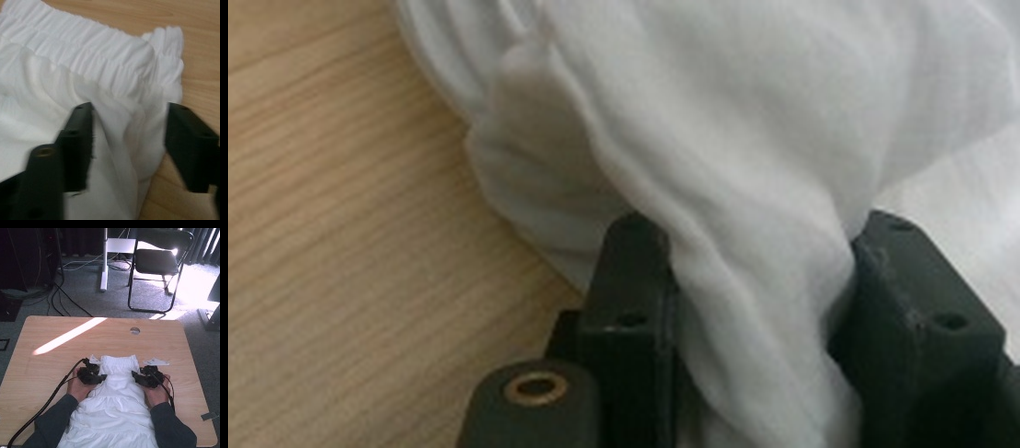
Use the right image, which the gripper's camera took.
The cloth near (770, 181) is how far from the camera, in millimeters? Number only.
88
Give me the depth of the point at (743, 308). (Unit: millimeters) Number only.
81
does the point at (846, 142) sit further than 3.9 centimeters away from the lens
Yes
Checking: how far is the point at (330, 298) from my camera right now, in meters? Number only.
0.109
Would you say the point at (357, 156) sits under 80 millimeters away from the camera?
No
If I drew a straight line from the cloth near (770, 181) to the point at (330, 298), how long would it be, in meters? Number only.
0.065
